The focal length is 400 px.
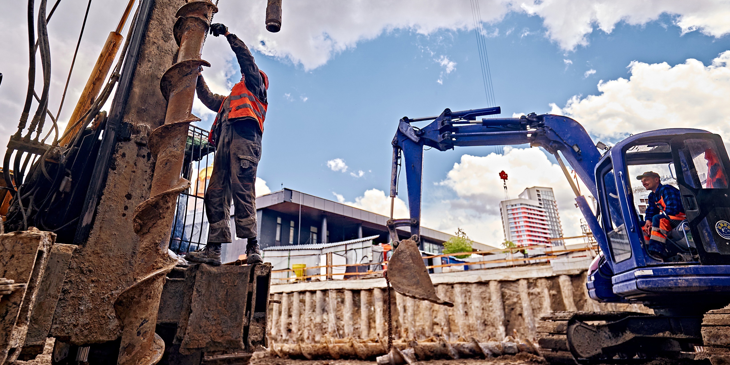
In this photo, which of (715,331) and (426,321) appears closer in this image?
(715,331)

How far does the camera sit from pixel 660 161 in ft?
16.3

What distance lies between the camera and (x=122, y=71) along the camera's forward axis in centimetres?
230

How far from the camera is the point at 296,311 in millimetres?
11317

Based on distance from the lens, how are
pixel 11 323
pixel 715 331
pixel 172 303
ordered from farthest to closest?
pixel 715 331 > pixel 172 303 > pixel 11 323

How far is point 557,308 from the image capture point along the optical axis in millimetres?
8381

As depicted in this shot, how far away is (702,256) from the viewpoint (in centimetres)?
407

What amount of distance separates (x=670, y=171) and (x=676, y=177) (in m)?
0.24

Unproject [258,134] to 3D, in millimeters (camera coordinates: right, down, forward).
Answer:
(-1034, -469, 3939)

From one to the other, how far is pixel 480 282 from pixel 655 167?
17.0 feet

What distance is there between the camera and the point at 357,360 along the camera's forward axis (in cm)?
716

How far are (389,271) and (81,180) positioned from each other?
3.76m

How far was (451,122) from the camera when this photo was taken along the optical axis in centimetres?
679

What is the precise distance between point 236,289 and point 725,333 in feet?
14.9

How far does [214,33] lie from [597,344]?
19.6ft

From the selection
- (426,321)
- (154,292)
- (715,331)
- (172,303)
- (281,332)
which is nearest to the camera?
(154,292)

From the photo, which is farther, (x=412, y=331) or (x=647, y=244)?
(x=412, y=331)

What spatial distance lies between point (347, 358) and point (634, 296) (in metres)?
4.78

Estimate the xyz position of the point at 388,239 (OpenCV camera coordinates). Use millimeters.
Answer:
(1712, 4052, 28449)

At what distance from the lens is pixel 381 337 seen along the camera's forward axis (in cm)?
960

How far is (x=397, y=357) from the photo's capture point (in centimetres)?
589

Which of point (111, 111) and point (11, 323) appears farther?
point (111, 111)

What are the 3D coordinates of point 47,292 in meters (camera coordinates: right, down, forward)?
(-1.28, 0.45, 1.65)
